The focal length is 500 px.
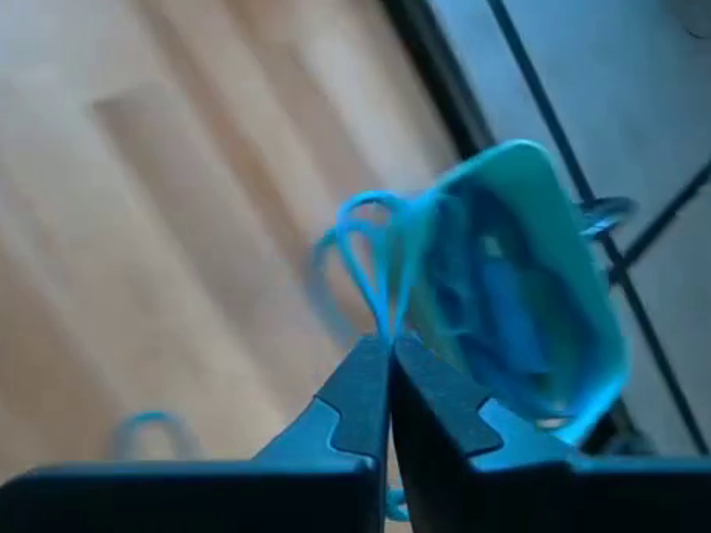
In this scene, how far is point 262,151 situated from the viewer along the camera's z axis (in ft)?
0.845

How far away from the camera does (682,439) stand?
1.942 m

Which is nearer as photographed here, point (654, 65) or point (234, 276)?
point (234, 276)

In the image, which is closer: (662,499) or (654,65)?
(662,499)

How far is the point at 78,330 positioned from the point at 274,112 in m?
0.142

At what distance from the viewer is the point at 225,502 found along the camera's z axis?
0.034 meters

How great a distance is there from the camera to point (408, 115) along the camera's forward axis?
1.014ft

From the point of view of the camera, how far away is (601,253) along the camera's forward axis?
180.5 cm

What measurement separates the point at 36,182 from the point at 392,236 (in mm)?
168

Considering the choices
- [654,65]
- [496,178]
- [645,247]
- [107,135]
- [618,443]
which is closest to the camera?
[107,135]

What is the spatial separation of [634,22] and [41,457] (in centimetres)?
252.9

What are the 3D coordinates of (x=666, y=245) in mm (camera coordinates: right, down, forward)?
(1248, -84, 2029)

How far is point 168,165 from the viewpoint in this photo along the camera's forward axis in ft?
0.762

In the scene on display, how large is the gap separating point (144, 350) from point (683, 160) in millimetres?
2514

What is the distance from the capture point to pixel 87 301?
0.685 ft

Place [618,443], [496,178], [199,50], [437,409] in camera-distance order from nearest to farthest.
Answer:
[437,409]
[199,50]
[496,178]
[618,443]

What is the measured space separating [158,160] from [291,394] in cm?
12.9

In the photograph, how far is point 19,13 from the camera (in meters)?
0.208

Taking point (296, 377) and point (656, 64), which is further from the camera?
point (656, 64)

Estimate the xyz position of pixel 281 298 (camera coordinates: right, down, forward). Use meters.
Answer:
(-0.038, 0.016, 0.253)

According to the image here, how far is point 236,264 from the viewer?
0.799 feet

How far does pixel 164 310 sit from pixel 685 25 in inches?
112.19

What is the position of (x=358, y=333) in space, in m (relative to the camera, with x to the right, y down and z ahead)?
(0.002, 0.037, 0.275)
